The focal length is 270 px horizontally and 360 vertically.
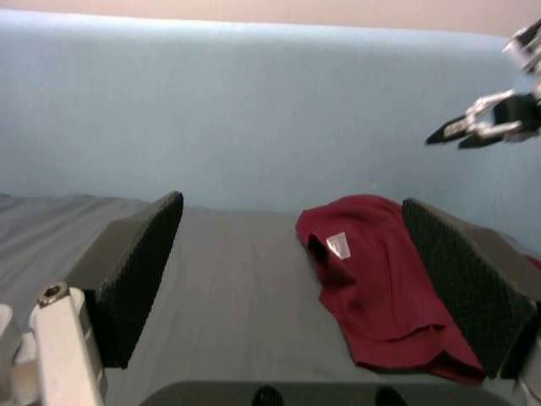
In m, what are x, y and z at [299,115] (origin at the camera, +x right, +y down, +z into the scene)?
(0.062, -0.129, 0.535)

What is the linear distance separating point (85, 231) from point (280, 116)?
0.399 metres

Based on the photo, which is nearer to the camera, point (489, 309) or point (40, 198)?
point (489, 309)

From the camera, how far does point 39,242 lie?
0.472 m

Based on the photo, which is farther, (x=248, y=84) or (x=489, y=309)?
(x=248, y=84)

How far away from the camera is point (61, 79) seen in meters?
0.495

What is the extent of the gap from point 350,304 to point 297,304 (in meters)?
0.074

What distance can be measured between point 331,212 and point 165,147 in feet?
1.140

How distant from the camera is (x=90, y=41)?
0.474m

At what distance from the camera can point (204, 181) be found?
57.4 cm

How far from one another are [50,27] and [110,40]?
95mm

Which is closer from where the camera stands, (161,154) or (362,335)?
(362,335)

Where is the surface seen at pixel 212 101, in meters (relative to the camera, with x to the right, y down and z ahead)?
(-0.106, -0.146, 0.522)

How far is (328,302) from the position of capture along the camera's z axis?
1.326 feet

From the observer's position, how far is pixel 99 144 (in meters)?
0.541

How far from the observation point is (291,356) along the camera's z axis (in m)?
0.342

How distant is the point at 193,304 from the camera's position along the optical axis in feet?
1.285
